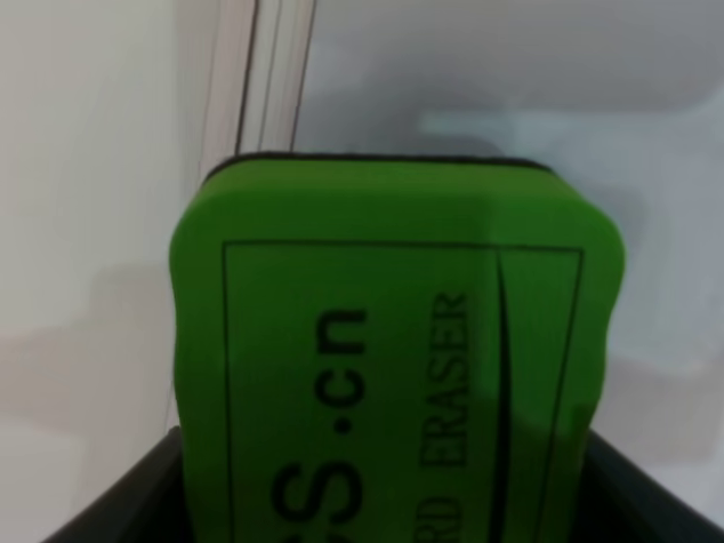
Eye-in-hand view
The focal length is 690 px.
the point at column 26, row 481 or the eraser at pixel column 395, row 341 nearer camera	eraser at pixel column 395, row 341
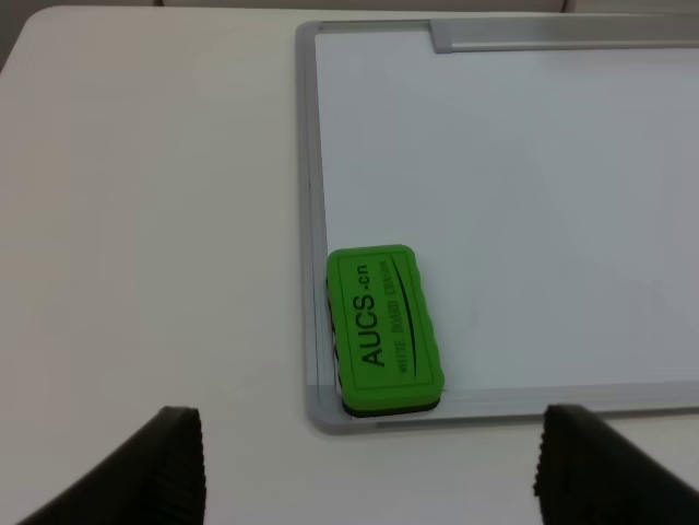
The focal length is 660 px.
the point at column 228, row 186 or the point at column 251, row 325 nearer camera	point at column 251, row 325
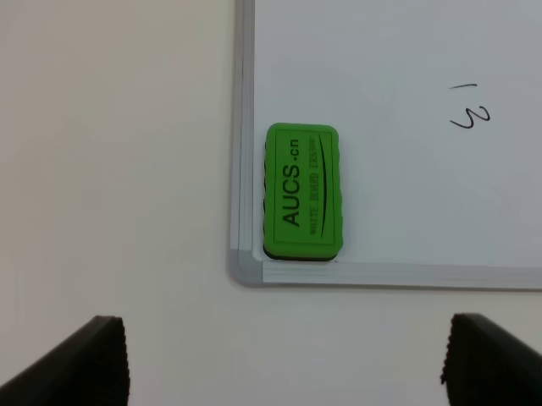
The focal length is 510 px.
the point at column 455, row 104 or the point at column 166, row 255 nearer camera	point at column 166, row 255
